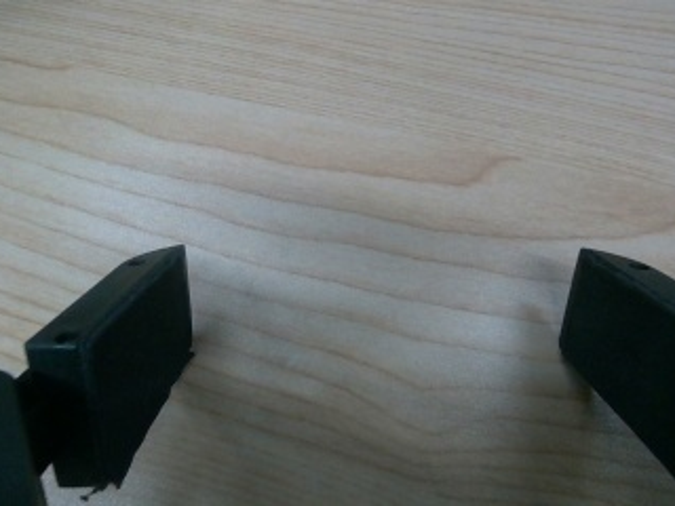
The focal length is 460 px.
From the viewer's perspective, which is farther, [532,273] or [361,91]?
[361,91]

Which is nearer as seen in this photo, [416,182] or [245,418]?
[245,418]

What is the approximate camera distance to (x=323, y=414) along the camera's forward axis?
0.093 metres

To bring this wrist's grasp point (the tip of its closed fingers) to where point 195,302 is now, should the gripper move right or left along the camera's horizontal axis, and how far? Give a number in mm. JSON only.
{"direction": "left", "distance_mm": 40}

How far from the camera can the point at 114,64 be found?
0.141m

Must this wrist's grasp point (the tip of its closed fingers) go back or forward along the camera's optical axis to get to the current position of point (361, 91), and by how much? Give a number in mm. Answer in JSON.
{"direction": "forward", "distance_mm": 23}

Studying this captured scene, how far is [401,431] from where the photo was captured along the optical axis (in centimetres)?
9.2

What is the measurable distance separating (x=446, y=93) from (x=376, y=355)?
82mm

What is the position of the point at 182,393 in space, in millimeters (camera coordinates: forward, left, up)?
(95, 32, -29)

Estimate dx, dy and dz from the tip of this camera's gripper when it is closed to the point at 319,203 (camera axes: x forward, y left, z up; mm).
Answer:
(5, 12, 19)

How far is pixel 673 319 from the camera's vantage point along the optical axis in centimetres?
6.5

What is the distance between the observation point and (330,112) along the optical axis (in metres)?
0.132

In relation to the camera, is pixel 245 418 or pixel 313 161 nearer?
pixel 245 418

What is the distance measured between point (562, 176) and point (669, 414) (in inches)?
2.83

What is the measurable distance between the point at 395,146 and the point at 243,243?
0.162 feet

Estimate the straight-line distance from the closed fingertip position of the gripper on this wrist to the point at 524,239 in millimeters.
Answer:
40

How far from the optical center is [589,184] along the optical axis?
0.396 ft

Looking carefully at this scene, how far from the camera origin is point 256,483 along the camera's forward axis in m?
0.087

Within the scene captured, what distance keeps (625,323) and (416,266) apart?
1.80 inches

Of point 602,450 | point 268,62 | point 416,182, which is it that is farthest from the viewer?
point 268,62

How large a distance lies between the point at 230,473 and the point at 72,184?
84mm

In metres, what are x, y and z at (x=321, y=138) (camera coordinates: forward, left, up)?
(0.127, 0.004, 0.032)

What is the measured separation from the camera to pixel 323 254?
4.35 inches

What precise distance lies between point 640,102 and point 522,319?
0.267 ft

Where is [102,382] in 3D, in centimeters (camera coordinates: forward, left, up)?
(6.0, 3.1, -1.7)

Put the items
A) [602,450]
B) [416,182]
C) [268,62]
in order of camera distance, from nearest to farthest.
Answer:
[602,450] < [416,182] < [268,62]

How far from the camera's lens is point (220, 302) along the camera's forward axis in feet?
0.343
